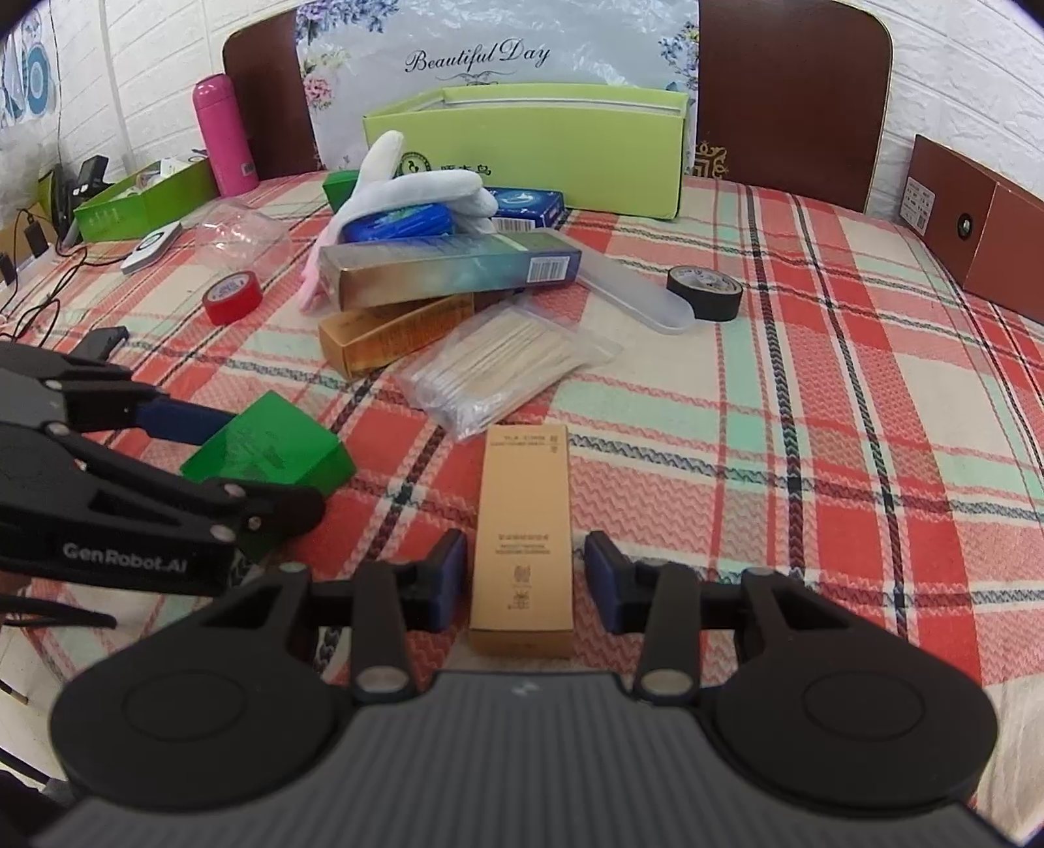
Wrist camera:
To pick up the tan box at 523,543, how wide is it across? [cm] 2.6
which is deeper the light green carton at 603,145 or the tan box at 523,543 light green carton
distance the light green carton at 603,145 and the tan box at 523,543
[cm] 31.3
